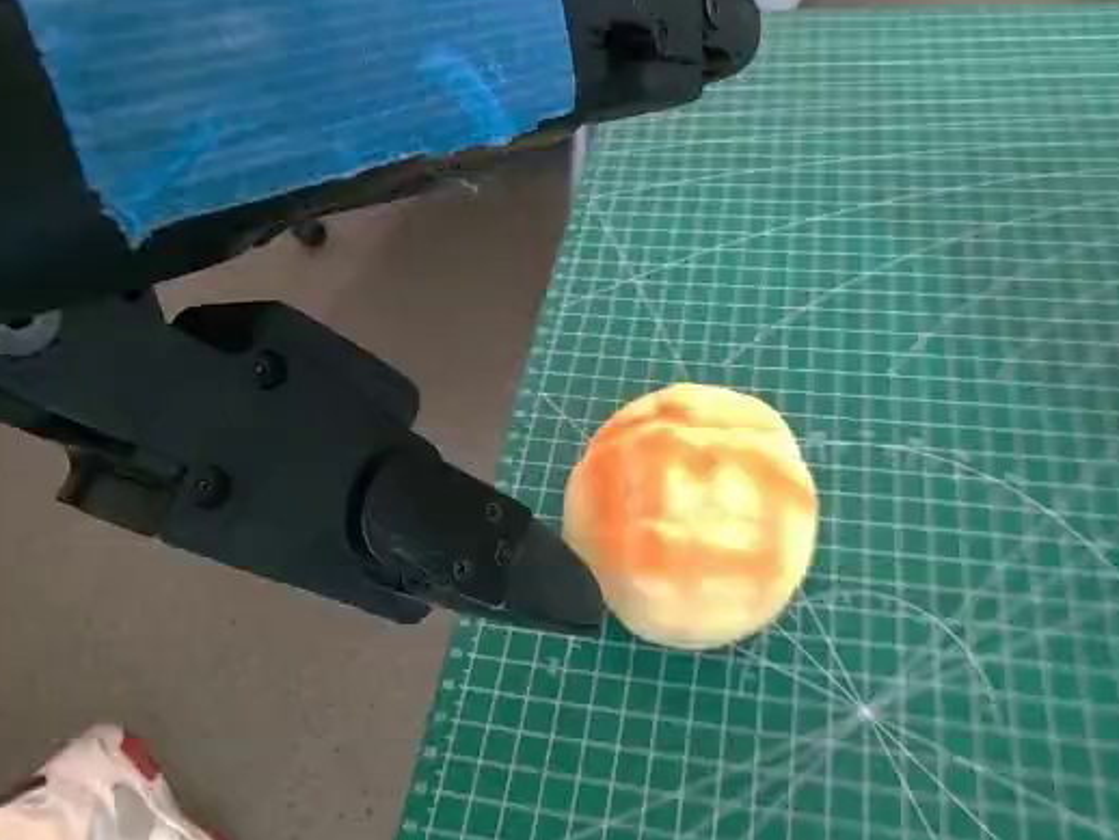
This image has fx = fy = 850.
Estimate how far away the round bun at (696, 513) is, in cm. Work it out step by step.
Real size ≈ 7.2 cm
Edges: (625, 403), (768, 625)
Size in the image = √((768 - 625)² + (625 - 403)²) = 264 px
Distance from the camera = focal length × real size / size in the image = 850 × 7.2 / 264 = 23.2 cm
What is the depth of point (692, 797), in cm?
22.0
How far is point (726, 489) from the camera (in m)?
0.217
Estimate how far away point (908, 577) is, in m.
0.247
